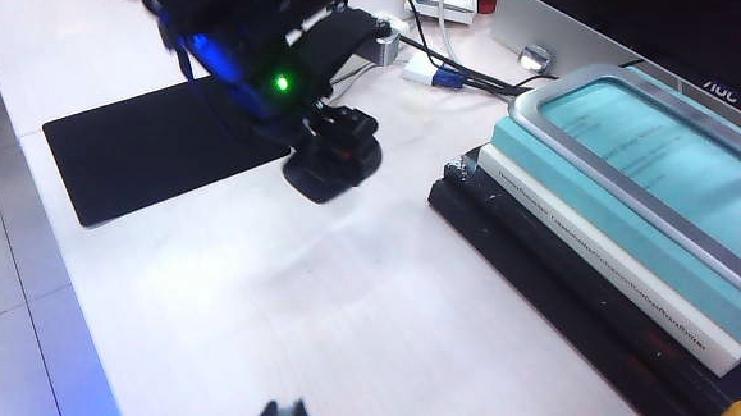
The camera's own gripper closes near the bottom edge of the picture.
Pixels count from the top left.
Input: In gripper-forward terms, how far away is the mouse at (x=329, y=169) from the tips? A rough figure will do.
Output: 32 cm
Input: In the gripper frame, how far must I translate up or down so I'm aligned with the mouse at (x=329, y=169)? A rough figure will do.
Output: down by 14 cm
